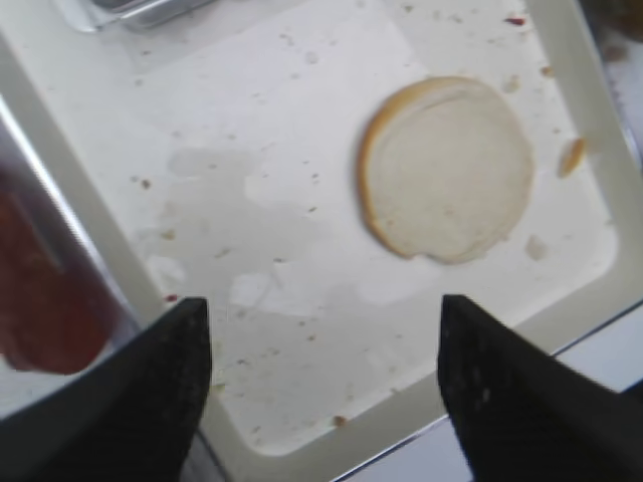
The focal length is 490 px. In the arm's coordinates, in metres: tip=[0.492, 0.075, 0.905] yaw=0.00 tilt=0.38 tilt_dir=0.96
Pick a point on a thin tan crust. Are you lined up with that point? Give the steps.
Thin tan crust: pixel (363, 186)
Going straight down, the gripper lands at: (267, 259)
Error right in the image ≈ 0.046 m
Error up in the image ≈ 0.035 m
Image right, in the arm's axes = (cos(yaw), sin(yaw)) = (cos(0.00), sin(0.00)) = (1.000, 0.000)
Image up, in the arm's axes = (-sin(yaw), cos(yaw)) = (0.000, 1.000)
Move = error right × image right + error up × image up = 0.046 × (1.000, 0.000) + 0.035 × (0.000, 1.000) = (0.046, 0.035) m
Goal = tip + move = (0.492, 0.075) + (0.046, 0.035) = (0.538, 0.110) m
Distance to move = √(0.046² + 0.035²) = 0.058 m
Lined up (within 0.02 m)? 0.058 ≥ 0.02, so no
